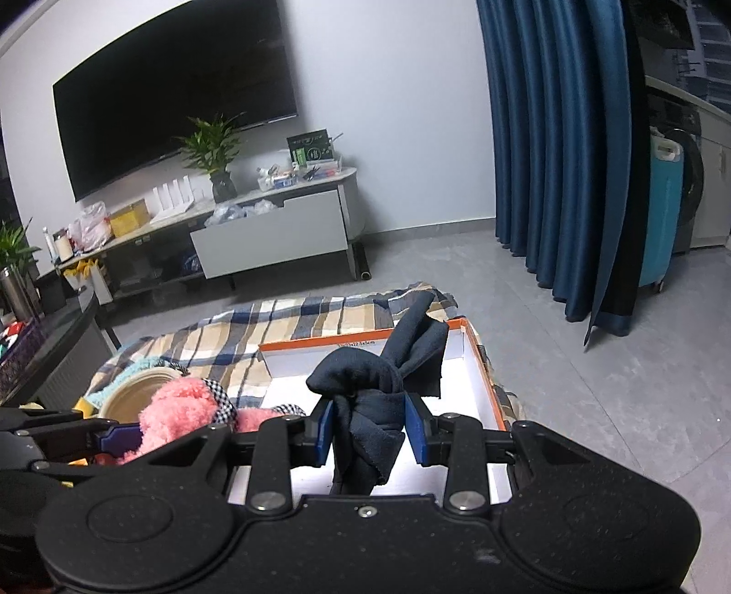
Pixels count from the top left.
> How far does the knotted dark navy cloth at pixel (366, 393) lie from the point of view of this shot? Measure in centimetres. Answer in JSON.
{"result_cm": 13.5}
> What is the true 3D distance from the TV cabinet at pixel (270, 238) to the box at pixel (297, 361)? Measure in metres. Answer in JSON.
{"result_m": 0.956}
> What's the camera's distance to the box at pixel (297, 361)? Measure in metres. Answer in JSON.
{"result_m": 0.378}
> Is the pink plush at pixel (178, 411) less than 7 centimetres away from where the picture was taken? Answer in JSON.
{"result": false}
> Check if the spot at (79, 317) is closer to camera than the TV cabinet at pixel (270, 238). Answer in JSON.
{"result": true}
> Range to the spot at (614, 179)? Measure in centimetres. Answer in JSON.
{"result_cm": 63.4}
